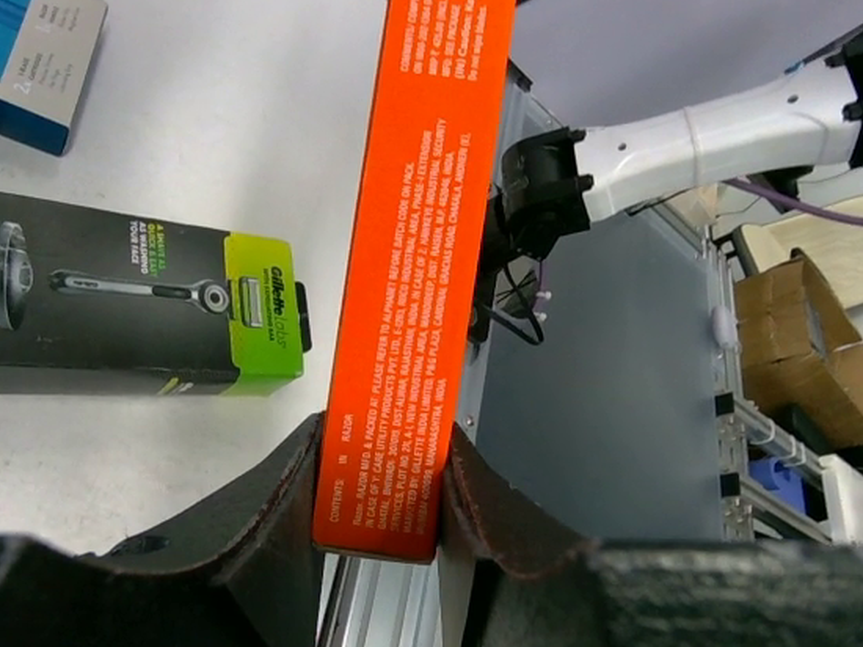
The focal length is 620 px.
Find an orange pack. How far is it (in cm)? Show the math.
Pixel: (447, 32)
Edge pixels: (352, 250), (474, 269)
Size in pixels = sqrt((474 - 352)^2 + (269 - 250)^2) = 123 px
Real size: about 2.3 cm
Distance from the camera = focal length * real size / size in pixels = 620 * 2.3 / 123 = 11.6 cm
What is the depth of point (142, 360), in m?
0.340
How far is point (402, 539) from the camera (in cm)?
11.8
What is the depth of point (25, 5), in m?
0.384
